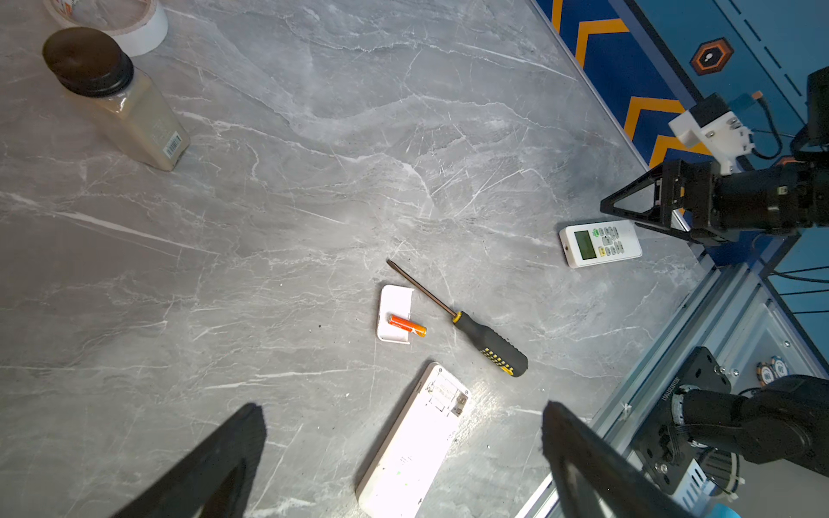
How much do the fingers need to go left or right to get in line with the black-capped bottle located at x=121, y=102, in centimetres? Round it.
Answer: Estimate: 20 cm left.
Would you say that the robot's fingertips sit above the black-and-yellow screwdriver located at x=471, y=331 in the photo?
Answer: No.
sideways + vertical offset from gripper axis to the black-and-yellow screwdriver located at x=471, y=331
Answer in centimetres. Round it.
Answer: It's 8 cm right and 13 cm down in the gripper's frame.
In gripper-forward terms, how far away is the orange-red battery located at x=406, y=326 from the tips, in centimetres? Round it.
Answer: Roughly 18 cm ahead of the tips.
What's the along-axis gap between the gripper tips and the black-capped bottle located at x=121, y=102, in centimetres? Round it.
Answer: It's 18 cm.
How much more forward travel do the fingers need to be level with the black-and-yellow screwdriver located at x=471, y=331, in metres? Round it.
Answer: Still 0.19 m.
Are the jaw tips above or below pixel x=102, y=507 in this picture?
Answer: In the picture, the jaw tips are above pixel x=102, y=507.
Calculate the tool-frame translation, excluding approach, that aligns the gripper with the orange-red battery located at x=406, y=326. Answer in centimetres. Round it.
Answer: To center the orange-red battery located at x=406, y=326 on the tool axis, the gripper moves 1 cm right and 12 cm down.
